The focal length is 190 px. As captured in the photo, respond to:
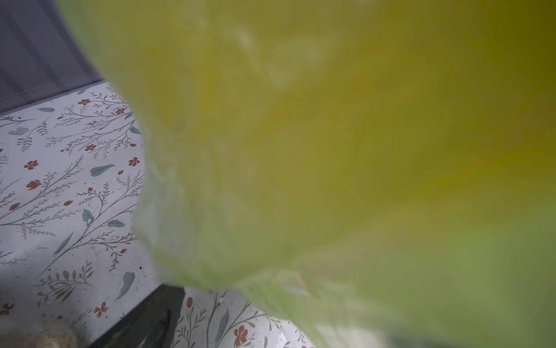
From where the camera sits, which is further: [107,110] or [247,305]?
[107,110]

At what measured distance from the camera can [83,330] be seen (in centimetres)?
19.9

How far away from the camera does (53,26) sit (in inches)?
14.03

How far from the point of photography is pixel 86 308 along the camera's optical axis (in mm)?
209

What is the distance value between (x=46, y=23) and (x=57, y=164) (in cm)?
25.6

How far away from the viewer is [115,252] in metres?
0.242

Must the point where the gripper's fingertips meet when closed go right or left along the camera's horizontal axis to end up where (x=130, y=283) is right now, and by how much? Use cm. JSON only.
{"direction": "left", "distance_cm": 17.1}

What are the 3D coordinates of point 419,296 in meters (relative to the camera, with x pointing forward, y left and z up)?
(0.156, -0.113, -0.092)

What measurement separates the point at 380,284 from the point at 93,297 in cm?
29.2

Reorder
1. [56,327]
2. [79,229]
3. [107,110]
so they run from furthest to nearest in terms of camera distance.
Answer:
[107,110] → [79,229] → [56,327]

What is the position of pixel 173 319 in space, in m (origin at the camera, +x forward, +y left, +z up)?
(0.087, 0.047, -0.061)

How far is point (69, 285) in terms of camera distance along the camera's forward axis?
219mm

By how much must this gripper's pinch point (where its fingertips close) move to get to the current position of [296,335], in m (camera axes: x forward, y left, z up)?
(0.119, -0.021, -0.117)

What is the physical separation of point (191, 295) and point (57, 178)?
266 mm

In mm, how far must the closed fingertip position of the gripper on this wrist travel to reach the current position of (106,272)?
250

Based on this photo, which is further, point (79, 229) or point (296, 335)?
point (79, 229)

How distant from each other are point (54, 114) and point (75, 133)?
2.81 inches

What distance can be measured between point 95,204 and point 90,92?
0.264 m

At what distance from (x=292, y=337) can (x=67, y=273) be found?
26.6 cm

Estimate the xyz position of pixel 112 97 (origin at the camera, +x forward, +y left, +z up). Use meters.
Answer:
(0.395, 0.336, 0.145)

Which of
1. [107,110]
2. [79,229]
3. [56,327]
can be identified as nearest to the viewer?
[56,327]

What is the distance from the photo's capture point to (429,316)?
0.499 ft

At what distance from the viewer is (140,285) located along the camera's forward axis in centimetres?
22.6

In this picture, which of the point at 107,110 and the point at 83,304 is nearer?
the point at 83,304

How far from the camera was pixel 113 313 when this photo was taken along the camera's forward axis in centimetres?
20.9

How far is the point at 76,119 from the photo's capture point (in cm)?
35.4

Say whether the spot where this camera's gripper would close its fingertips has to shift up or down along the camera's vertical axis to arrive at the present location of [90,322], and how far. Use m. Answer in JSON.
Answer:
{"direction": "down", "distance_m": 0.095}
